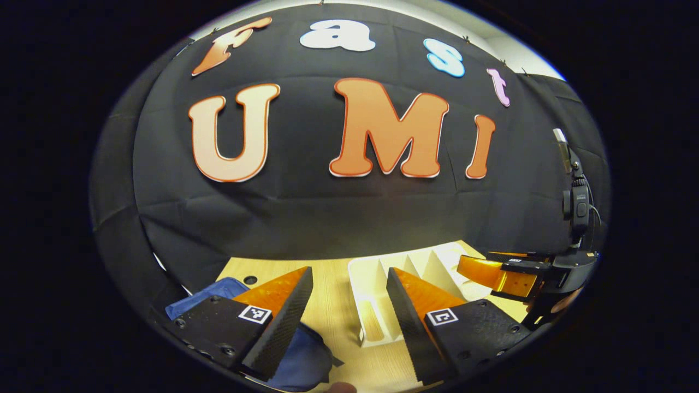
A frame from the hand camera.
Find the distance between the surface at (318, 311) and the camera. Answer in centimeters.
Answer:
About 40.2 cm.
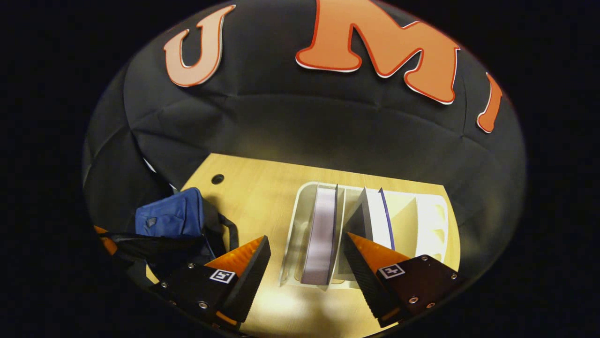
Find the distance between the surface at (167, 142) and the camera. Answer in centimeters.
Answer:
About 47.5 cm.
